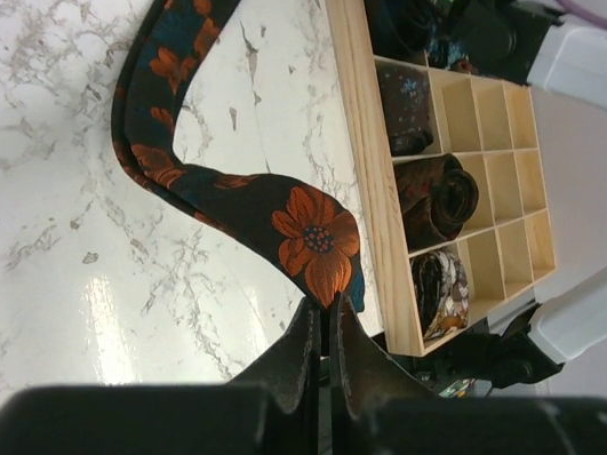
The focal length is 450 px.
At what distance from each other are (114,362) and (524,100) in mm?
741

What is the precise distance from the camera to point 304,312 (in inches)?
4.83

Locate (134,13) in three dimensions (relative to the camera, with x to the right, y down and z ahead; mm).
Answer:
(-133, -169, 368)

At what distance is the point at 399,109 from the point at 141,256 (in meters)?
0.299

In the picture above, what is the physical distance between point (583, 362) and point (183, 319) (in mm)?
727

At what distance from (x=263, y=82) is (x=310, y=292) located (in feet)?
1.159

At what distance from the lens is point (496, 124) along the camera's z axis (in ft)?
2.261

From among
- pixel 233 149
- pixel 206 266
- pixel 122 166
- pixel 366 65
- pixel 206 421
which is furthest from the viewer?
pixel 366 65

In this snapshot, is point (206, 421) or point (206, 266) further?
point (206, 266)

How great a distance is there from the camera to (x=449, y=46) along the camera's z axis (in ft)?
1.817

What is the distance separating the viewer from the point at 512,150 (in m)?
0.689

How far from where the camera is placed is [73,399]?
0.111ft

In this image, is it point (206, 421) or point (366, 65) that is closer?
point (206, 421)

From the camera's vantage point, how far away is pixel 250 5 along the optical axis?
1.462 ft

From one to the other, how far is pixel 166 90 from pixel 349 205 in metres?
0.231

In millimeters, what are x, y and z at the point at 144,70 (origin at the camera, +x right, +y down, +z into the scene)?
(-120, -119, 353)

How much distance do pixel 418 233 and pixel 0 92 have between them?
1.302 feet

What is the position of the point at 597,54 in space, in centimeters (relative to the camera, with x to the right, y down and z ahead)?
(22.8, -13.5, 33.6)

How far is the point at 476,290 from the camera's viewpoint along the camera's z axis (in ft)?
2.136

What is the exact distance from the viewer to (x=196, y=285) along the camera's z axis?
37.7cm

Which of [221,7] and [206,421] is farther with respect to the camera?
[221,7]

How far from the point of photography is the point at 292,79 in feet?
1.544

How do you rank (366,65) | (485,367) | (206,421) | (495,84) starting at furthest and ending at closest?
(495,84) > (485,367) > (366,65) > (206,421)
